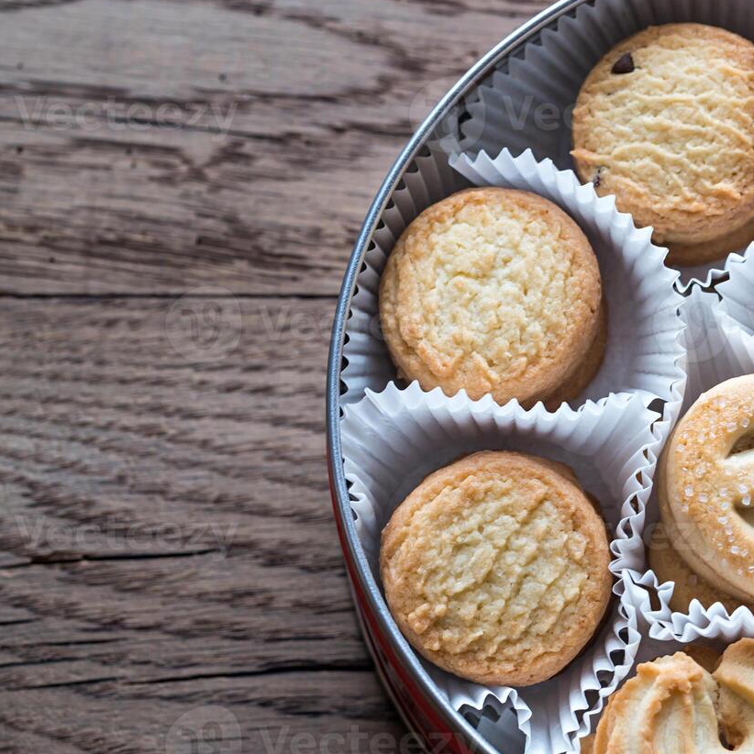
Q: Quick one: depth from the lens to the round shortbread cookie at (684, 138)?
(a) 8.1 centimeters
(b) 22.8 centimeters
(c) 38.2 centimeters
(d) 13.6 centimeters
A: (c)
